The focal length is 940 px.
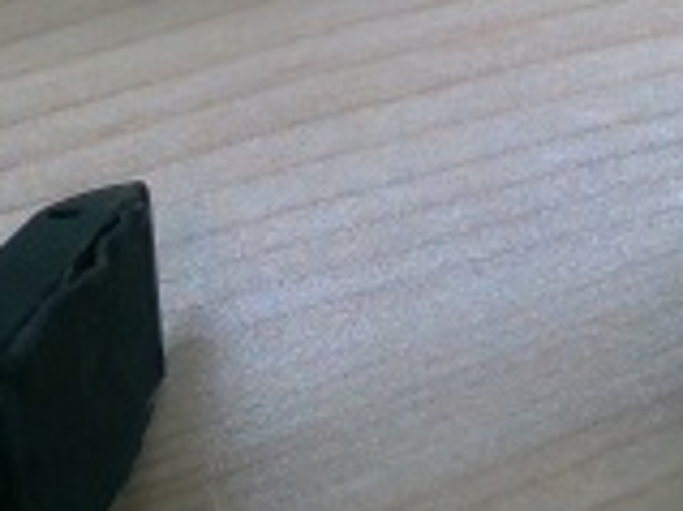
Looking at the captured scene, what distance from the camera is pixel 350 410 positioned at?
10.5 centimetres

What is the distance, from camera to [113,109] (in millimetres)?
124

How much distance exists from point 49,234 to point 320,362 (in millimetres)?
37

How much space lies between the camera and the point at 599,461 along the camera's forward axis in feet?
0.33

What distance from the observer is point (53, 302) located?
7.2 cm

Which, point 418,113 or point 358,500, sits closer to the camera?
point 358,500

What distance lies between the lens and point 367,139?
0.12 meters

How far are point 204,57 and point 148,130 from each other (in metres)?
0.01

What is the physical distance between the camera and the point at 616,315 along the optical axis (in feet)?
0.35

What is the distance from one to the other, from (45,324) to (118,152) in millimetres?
55

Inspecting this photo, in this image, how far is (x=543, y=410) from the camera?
0.10 meters

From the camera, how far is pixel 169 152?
121 millimetres

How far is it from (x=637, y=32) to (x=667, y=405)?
53 millimetres

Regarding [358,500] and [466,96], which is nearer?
[358,500]

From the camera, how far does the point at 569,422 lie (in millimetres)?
103

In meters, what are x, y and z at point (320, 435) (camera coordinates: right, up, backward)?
(-0.002, -0.020, -0.104)

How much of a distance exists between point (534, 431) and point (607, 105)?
4.5 centimetres

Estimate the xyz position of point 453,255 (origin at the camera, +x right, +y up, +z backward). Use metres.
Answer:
(0.014, 0.000, -0.112)

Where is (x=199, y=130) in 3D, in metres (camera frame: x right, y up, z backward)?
(-0.018, 0.016, -0.122)

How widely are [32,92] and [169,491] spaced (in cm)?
5.7
